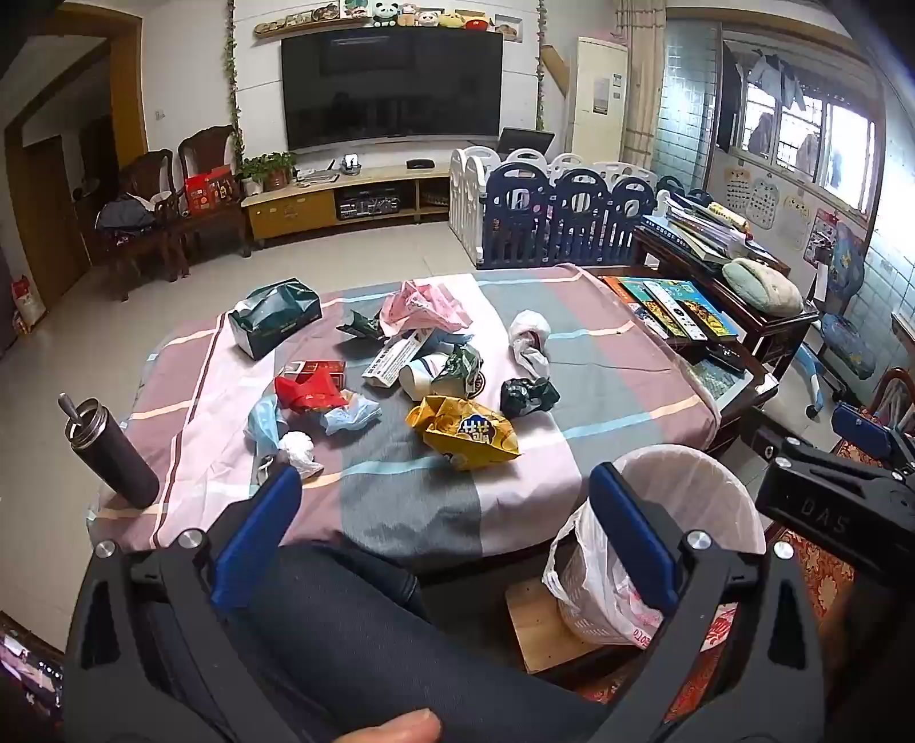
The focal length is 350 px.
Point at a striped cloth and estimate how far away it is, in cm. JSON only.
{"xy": [386, 491], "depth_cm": 37.6}
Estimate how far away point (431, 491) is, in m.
0.377
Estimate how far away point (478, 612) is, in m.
0.599
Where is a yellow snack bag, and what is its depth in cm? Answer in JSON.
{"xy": [472, 434], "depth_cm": 39.0}
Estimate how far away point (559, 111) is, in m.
2.374
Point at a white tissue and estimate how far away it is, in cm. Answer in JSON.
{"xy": [297, 444], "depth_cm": 38.5}
